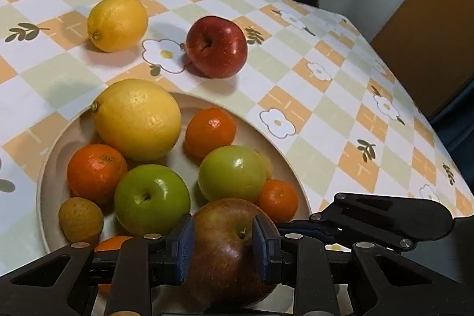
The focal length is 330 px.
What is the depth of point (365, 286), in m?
0.074
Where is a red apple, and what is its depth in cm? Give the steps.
Position in the image: (217, 46)
Opposite edges: (186, 46), (247, 46)
Size in pixels = 247 − 186 = 61 px
True size ≈ 6.2 cm
Depth = focal length × true size ÷ size in pixels = 330 × 6.2 ÷ 61 = 33.5 cm
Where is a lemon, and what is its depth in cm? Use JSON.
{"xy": [117, 23], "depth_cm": 27.0}
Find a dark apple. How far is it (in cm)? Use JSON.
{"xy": [222, 275], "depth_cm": 14.6}
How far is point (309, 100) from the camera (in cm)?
39.7
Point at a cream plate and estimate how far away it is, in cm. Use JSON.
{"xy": [53, 192], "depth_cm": 17.9}
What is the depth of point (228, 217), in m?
0.160
